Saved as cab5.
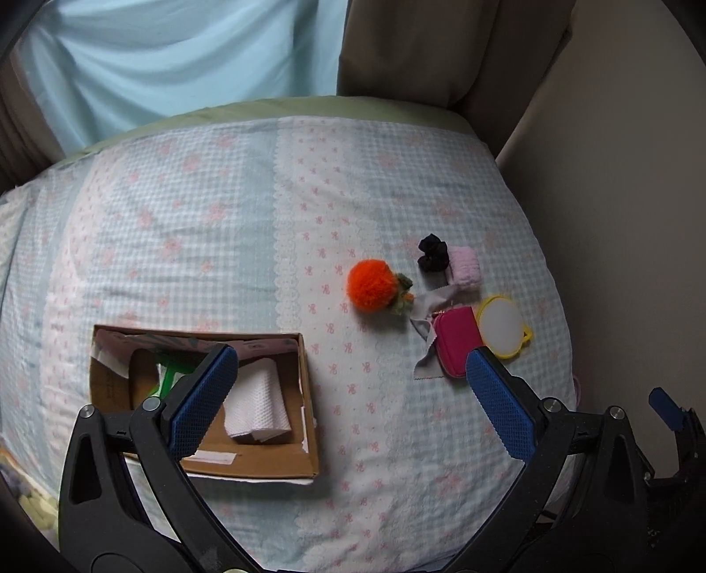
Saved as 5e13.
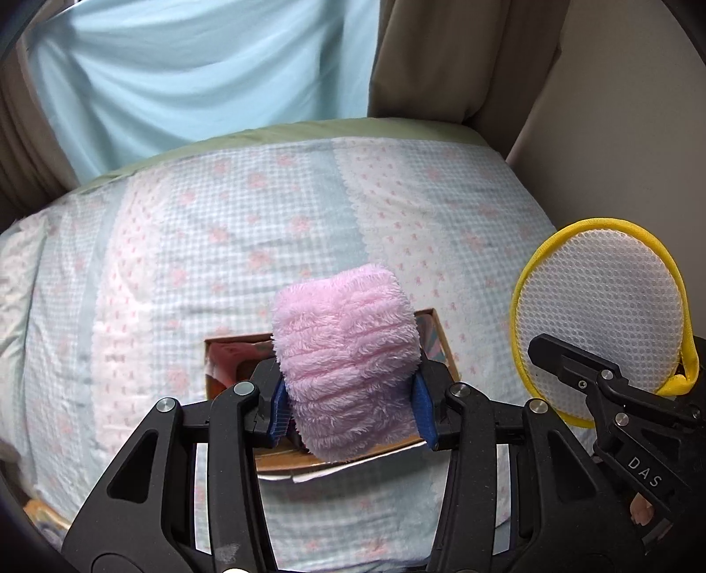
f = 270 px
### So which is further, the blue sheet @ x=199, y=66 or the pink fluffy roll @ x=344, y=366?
The blue sheet.

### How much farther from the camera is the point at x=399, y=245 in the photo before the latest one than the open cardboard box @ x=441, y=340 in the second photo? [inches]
5 inches.

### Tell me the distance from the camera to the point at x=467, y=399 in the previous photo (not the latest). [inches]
About 14 inches.

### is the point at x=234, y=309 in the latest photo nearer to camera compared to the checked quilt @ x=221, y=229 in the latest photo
Yep.

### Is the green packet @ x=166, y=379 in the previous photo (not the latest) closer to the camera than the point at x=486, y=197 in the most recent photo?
Yep.

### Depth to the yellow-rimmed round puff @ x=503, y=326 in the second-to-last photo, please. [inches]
About 16 inches.

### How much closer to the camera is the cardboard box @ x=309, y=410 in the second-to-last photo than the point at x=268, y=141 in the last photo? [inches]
15 inches.

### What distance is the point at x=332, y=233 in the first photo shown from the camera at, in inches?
About 18 inches.

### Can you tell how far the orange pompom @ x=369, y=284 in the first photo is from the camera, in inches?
About 14 inches.

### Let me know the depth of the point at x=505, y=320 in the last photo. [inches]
About 18 inches.

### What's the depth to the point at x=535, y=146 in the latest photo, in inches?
About 29 inches.

